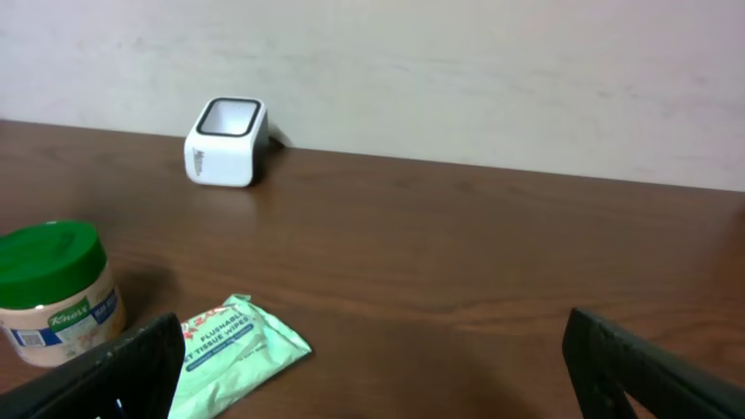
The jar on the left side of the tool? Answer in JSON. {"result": true}
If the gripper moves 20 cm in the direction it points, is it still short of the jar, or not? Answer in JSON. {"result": false}
